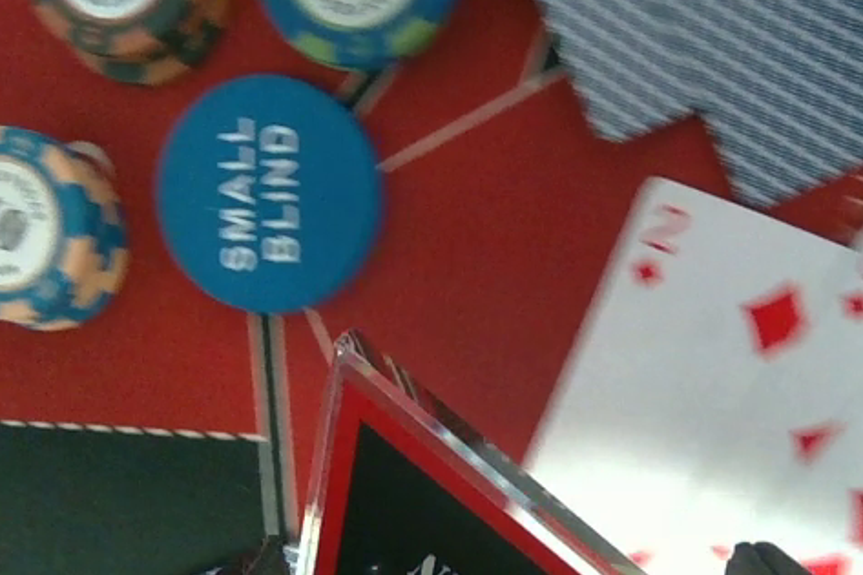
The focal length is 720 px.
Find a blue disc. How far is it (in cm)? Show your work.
Pixel: (269, 179)
Opposite edges: (270, 75), (270, 313)
Apparent size = 313 − 75 = 238 px
Real size ≈ 4.8 cm
Distance = focal length × real size ÷ apparent size = 720 × 4.8 ÷ 238 = 14.5 cm
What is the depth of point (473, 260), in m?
0.143
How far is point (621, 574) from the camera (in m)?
0.094
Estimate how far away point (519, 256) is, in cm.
14.1
